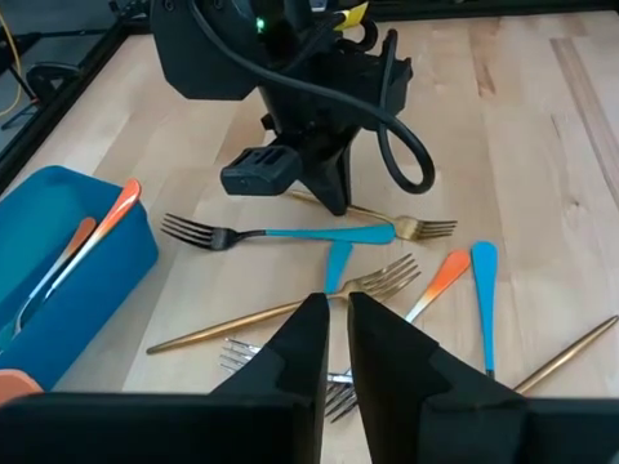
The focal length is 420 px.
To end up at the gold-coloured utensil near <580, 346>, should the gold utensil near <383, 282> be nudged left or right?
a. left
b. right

b

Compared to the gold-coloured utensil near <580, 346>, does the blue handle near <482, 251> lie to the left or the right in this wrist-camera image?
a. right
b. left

b

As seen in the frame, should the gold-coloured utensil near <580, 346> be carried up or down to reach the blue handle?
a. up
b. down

a

